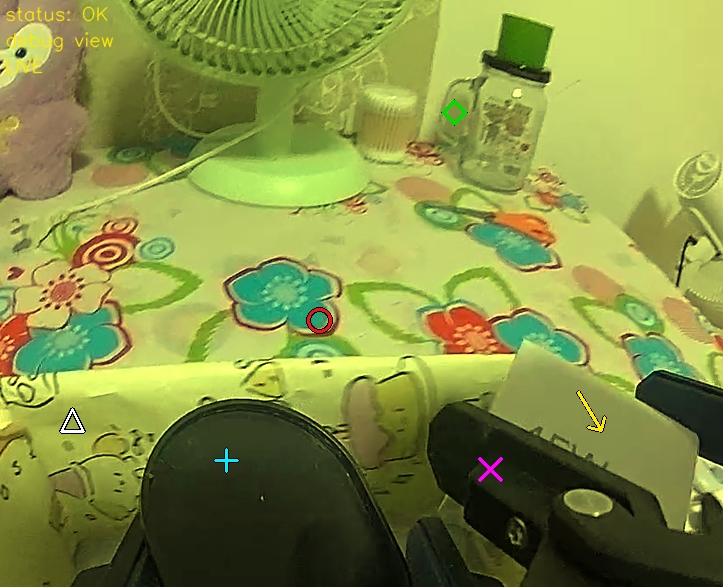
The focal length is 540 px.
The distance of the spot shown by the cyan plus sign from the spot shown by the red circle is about 0.23 metres.
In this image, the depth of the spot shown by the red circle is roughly 0.33 metres.
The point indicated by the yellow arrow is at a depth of 0.11 metres.
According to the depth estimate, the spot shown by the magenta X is 0.09 metres from the camera.
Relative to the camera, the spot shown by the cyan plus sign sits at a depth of 0.11 metres.
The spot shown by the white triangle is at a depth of 0.14 metres.
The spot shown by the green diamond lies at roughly 0.58 metres from the camera.
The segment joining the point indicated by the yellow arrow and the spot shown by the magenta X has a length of 0.04 metres.
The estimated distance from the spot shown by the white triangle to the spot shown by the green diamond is 0.54 metres.
